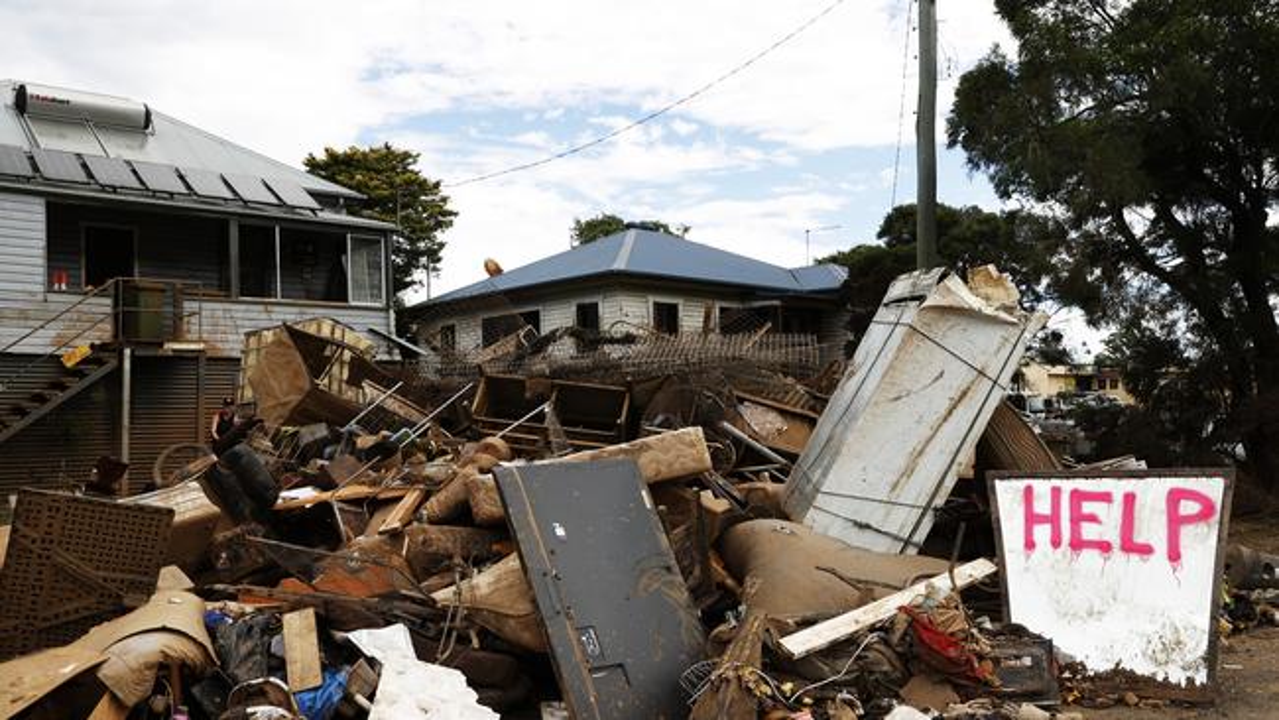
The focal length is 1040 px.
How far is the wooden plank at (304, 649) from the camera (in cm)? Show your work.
Opposite edges: (297, 609), (307, 689)
True size ≈ 35.8 cm
Apparent size = sqrt((307 - 297)^2 + (689 - 609)^2) = 81 px
Depth = focal length * true size / apparent size = 1040 * 35.8 / 81 = 459.7 cm
